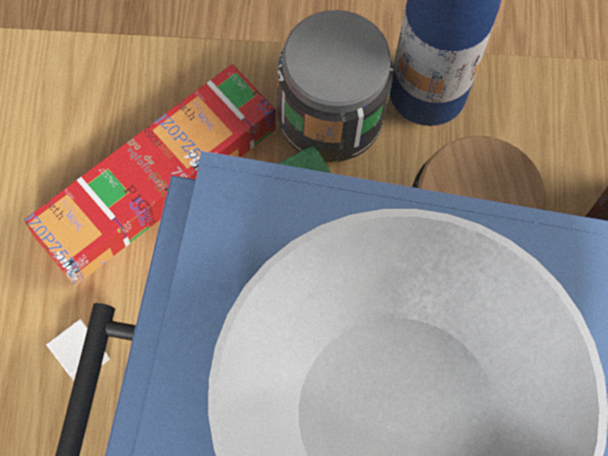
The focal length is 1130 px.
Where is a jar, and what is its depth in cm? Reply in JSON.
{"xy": [333, 85], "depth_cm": 75.6}
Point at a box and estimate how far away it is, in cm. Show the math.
Position in the image: (145, 172)
Endpoints: (48, 253), (258, 90)
Size in the image = sqrt((258 - 48)^2 + (253 - 90)^2) = 266 px
Real size: about 18.8 cm
Depth = focal length * real size / size in the image = 1130 * 18.8 / 266 = 79.9 cm
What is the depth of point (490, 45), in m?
1.696
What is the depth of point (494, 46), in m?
1.696
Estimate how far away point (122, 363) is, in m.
0.784
